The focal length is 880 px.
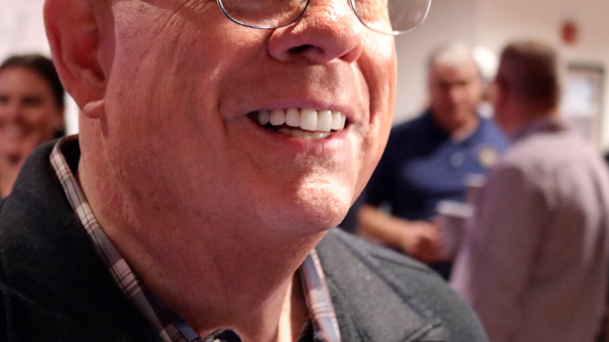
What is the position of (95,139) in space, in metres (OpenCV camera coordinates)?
(-0.24, -0.04, 1.00)

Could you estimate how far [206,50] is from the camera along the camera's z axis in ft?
2.97

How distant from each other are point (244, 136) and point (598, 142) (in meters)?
6.74

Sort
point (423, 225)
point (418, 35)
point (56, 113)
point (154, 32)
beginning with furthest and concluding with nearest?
point (418, 35), point (423, 225), point (56, 113), point (154, 32)

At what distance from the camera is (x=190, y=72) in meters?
0.91

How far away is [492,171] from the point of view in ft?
9.58

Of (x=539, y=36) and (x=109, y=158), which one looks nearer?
(x=109, y=158)

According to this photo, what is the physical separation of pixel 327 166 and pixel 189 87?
0.55 ft

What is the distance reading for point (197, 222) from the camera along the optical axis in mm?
940

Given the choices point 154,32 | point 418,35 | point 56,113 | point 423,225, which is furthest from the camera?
point 418,35

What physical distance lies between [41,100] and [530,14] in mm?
4713

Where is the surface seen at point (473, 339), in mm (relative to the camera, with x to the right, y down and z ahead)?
(225, 226, 1219)

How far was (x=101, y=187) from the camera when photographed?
993 mm

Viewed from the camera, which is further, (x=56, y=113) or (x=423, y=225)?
(x=423, y=225)

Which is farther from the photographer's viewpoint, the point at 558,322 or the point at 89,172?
the point at 558,322

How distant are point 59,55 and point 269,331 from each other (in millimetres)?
412

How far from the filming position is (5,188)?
7.97 feet

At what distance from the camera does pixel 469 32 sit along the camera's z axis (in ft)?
19.7

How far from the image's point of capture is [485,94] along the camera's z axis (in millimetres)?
4368

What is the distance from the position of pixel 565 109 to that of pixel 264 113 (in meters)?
6.42

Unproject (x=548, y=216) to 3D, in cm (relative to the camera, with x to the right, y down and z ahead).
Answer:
(76, 14, 285)

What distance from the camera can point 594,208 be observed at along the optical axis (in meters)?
2.89

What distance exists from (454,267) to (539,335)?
1.18 feet
